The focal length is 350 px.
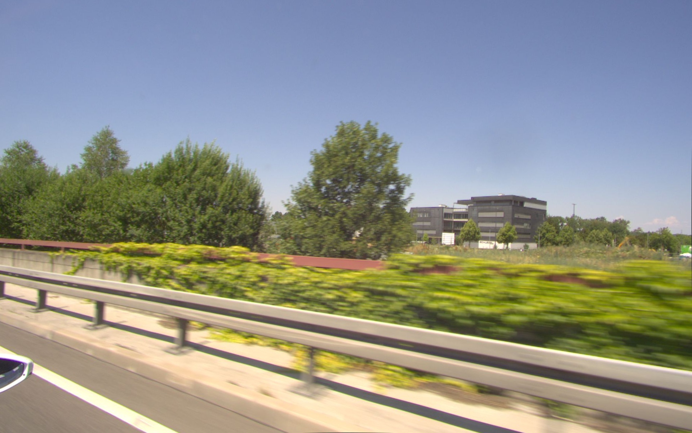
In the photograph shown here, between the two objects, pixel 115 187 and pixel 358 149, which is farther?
pixel 115 187

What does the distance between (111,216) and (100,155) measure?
11211 millimetres

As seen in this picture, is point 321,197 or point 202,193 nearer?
point 321,197

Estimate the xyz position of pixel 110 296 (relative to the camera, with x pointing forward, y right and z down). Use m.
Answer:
(5.02, -3.35, 1.00)

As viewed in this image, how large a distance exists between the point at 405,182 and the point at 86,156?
25.4 m

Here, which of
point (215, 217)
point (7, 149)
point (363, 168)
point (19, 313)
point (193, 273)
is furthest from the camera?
point (7, 149)

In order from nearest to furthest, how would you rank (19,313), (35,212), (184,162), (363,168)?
1. (19,313)
2. (363,168)
3. (184,162)
4. (35,212)

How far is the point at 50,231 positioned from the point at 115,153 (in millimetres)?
7499

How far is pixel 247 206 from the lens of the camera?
1984cm

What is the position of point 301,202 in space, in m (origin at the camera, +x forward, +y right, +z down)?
(16.05, -2.03, -0.87)

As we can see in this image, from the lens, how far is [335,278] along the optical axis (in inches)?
167

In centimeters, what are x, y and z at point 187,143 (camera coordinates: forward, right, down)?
(1978, -890, -425)

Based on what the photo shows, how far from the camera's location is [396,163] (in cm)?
1485

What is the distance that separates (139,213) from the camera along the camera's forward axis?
18.8 metres

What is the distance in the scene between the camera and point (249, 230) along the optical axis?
62.5 feet

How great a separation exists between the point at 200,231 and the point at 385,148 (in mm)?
9867

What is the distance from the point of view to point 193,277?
18.1 feet

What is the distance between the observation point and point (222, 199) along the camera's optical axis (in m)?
18.5

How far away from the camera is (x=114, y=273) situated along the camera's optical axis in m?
6.76

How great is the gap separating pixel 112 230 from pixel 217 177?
6412mm

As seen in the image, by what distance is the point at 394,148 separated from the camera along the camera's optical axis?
15831 millimetres

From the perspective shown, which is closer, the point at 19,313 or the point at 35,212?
the point at 19,313

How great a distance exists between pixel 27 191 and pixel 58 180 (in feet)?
11.2
